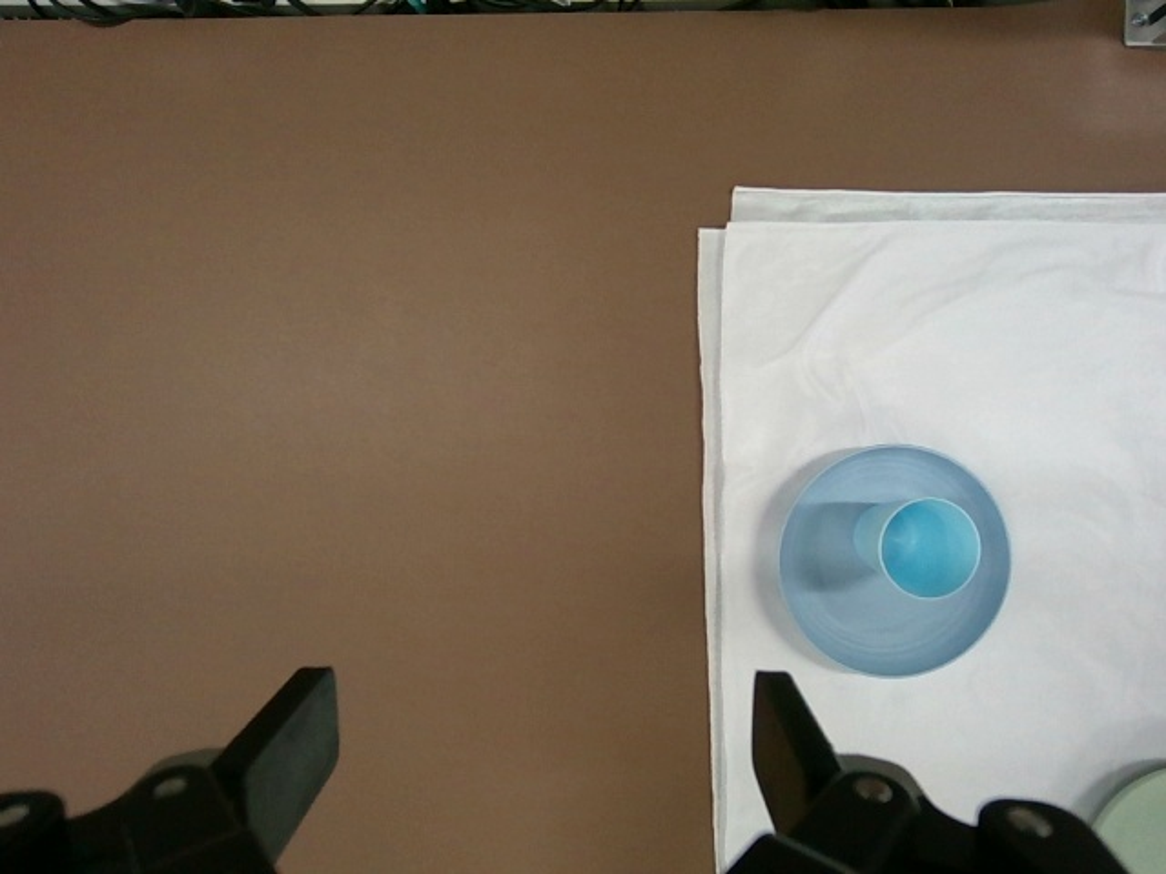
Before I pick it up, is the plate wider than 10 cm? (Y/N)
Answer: Y
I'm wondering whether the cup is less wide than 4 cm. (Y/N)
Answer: N
